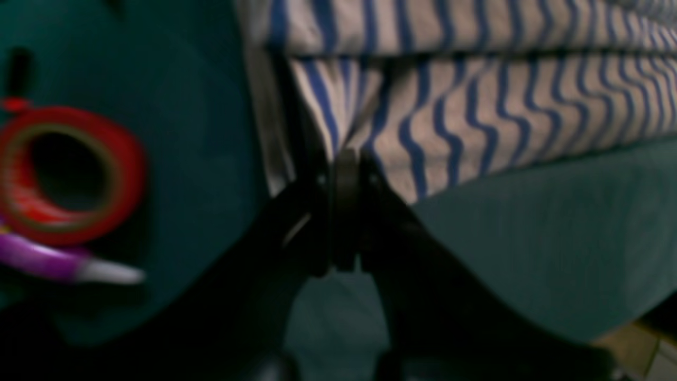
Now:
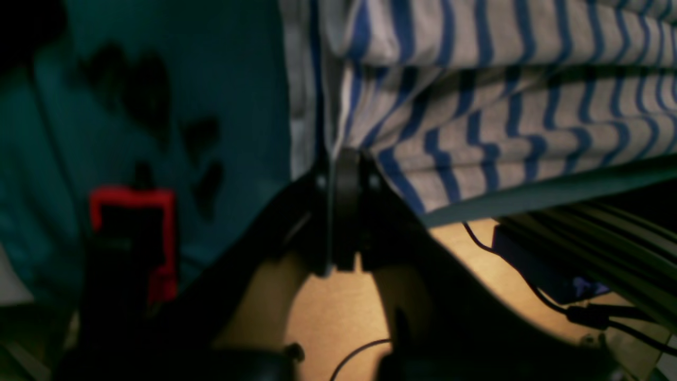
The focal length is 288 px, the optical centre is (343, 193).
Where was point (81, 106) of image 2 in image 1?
out of view
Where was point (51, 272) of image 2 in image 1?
out of view
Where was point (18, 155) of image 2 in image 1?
out of view
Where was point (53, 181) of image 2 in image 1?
out of view
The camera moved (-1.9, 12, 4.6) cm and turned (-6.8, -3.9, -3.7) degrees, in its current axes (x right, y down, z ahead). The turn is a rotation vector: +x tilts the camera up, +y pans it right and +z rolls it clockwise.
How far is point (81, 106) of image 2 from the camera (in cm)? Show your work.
Same point in image 1: out of view, so can't triangulate
Depth ≈ 10.8 cm
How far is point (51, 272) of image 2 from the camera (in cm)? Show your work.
Same point in image 1: out of view, so can't triangulate
Depth ≈ 12.7 cm
